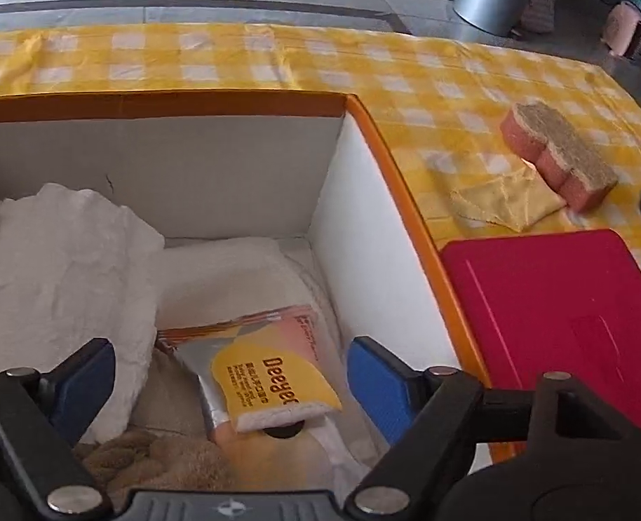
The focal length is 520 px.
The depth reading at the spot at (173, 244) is 0.30 meters.
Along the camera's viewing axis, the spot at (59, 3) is 1.18 meters out.
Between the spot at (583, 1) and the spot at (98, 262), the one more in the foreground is the spot at (98, 262).
